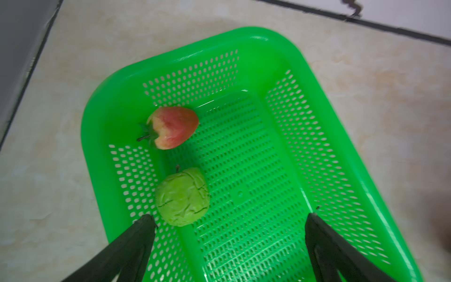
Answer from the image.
The green basket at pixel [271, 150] lies ahead of the gripper tips, along the gripper axis, by 16.9 cm.
Measured along the approach axis, the fingertips are short of the green ball by 7.3 cm.
I need to move sideways to line up with the green basket, and the move is 7.9 cm to the right.
The sideways correction needed to align the end effector with the green ball is 5.1 cm to the left.
